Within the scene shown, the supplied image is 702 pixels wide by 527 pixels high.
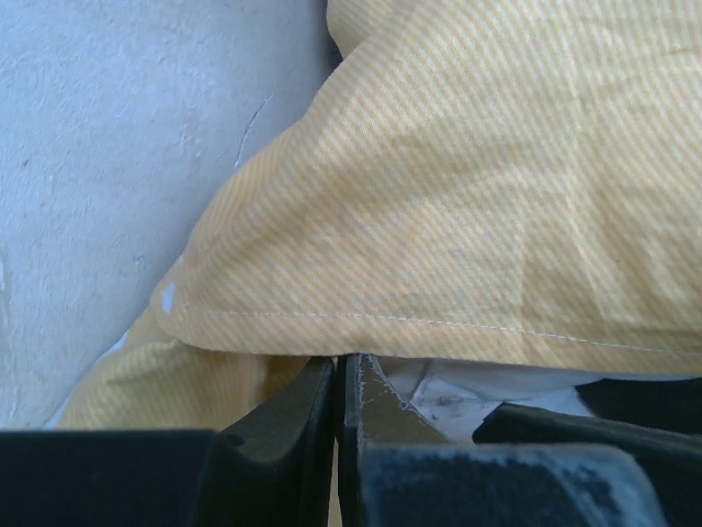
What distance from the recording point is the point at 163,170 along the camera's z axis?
0.183 meters

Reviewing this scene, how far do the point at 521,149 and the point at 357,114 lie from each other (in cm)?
4.5

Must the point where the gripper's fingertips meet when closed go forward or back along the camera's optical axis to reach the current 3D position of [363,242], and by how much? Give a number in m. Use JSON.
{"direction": "back", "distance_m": 0.022}

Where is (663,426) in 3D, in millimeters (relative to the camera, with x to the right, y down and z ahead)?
(101, 53, 146)

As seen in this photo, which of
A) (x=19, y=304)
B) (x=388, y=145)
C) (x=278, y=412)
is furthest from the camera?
(x=19, y=304)

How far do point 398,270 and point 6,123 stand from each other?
137mm

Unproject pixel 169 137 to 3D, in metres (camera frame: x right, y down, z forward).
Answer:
(-0.069, -0.048, 0.184)

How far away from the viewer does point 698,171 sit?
0.403ft

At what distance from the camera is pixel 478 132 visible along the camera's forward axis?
12.1cm

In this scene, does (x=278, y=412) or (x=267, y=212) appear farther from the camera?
(x=267, y=212)

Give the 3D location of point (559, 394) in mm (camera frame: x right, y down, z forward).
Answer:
(72, 45, 159)

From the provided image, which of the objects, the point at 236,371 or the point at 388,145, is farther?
the point at 236,371

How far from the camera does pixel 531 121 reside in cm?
12.3

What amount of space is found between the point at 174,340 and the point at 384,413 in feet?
0.246

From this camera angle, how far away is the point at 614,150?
0.411 feet

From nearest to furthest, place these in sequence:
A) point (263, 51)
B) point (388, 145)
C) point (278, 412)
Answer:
point (278, 412), point (388, 145), point (263, 51)

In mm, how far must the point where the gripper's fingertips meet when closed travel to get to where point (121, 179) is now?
103

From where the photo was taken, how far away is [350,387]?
0.105 meters

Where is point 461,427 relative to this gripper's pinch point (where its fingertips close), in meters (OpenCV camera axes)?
(0.037, 0.027, 0.002)

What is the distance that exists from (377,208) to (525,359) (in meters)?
0.060

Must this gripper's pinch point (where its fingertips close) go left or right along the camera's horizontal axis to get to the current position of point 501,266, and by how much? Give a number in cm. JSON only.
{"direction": "right", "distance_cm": 4.3}

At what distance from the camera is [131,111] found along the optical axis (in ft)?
0.578

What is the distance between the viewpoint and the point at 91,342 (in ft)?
0.563

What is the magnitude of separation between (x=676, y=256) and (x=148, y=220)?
0.575 feet

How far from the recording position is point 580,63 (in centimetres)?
12.2

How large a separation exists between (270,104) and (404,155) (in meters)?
0.105
